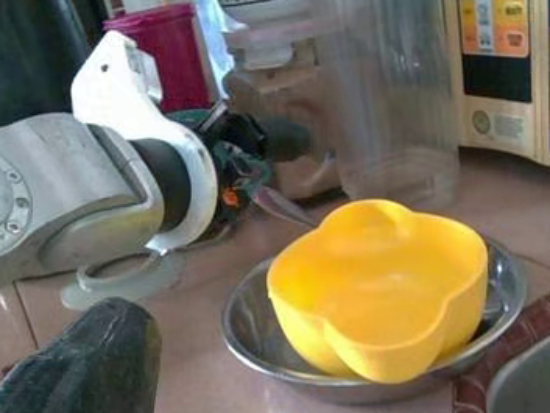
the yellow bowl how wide 4.3 inches
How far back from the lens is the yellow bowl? 13.8 inches
